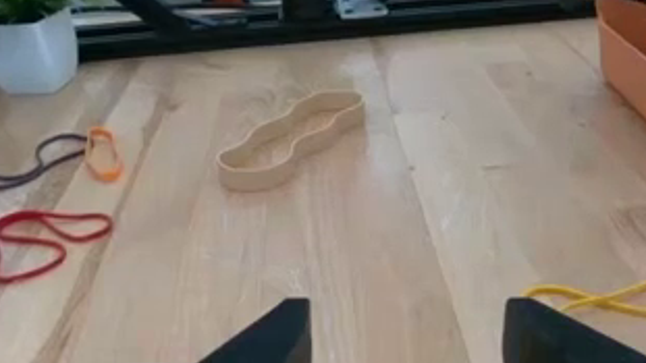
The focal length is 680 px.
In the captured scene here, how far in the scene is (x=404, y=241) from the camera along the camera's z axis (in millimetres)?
370

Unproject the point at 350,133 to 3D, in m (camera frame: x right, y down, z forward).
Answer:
(0.020, -0.035, 0.500)

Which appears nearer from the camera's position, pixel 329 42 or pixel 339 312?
pixel 339 312

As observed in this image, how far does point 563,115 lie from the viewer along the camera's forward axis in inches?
19.61

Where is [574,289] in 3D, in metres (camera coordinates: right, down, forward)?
(0.121, 0.052, 0.320)

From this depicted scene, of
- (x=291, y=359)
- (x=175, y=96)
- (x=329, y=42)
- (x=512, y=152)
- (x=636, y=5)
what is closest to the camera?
(x=291, y=359)

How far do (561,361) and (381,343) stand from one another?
0.22m

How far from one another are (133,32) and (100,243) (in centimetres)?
37.7

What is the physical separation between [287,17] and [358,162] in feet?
0.99

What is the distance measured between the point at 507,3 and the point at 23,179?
0.50 metres

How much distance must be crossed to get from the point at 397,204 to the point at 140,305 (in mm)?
160

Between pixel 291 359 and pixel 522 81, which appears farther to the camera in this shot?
pixel 522 81

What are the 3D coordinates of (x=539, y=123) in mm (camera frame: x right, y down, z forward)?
(157, -42, 487)

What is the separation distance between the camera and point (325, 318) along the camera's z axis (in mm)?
318

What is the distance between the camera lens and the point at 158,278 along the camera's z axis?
1.178 ft

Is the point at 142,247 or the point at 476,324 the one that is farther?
the point at 142,247

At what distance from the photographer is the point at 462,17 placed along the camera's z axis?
2.302ft

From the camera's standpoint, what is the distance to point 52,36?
23.97 inches

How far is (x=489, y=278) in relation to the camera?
0.34 m

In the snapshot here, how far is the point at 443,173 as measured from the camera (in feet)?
1.43

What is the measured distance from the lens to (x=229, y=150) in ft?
1.54

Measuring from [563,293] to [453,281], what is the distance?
5.3 centimetres

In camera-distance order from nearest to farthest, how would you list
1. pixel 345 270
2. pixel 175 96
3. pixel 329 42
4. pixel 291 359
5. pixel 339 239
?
1. pixel 291 359
2. pixel 345 270
3. pixel 339 239
4. pixel 175 96
5. pixel 329 42
